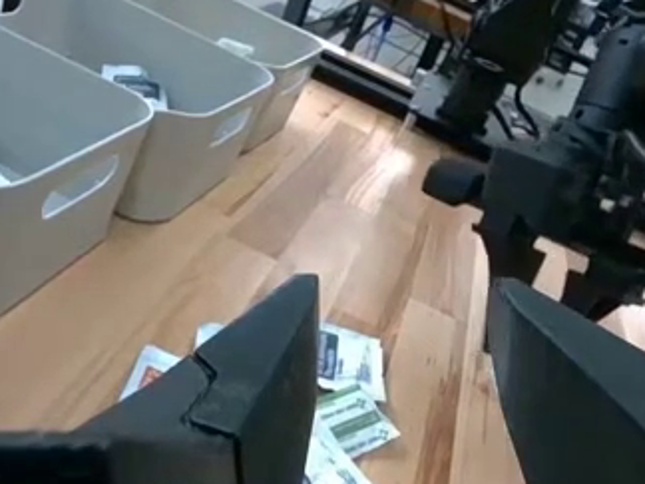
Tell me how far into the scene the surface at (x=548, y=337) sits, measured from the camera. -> 8.2 cm
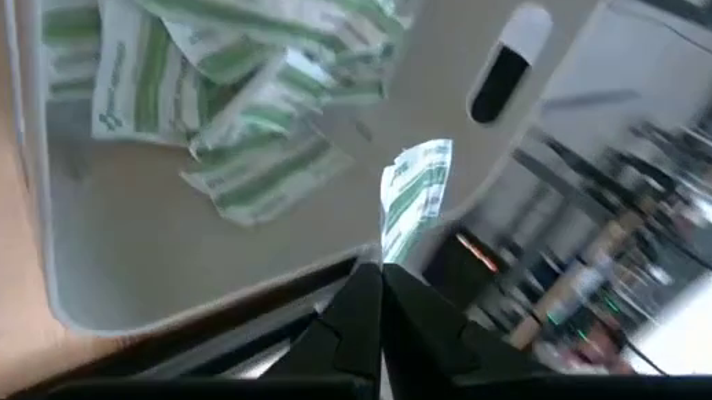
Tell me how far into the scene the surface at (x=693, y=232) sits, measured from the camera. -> 308.9 cm
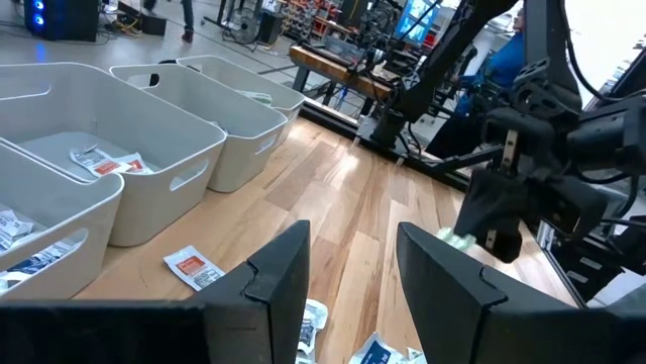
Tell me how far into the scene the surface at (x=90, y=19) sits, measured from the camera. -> 279.8 cm
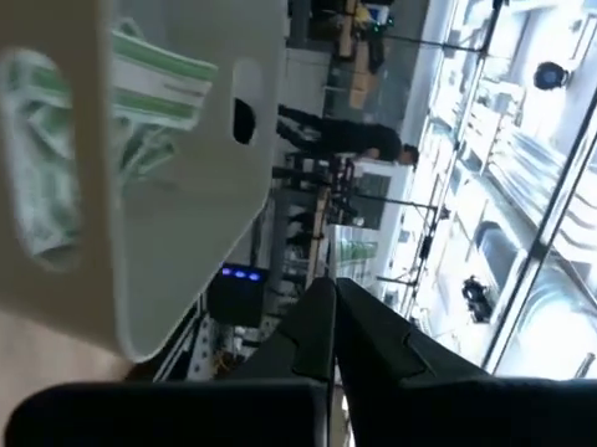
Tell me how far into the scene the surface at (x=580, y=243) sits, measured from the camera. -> 274.0 cm
